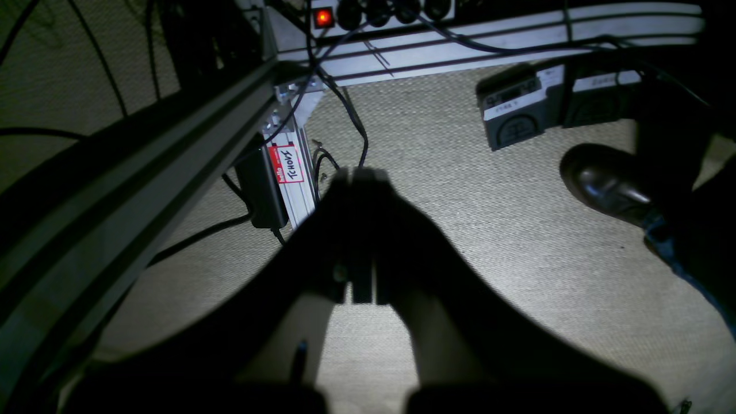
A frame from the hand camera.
(1) Can you estimate how far the aluminium frame bar at x=144, y=172 is from point x=490, y=34 in metres?
Solution: My estimate is 0.497 m.
(2) For my depth test, please say which of the aluminium frame bar at x=144, y=172 and point x=409, y=182 is the farther object.
Solution: Point x=409, y=182 sits farther back.
(3) Camera-to-point x=490, y=34 range in metres?
Solution: I'd say 0.484 m.
(4) distance camera point x=413, y=53
Report lengths in metres.
Solution: Approximately 0.500 m.
(5) From where this photo was taken, how far away is point x=526, y=96 in metres?
Solution: That's 0.554 m.
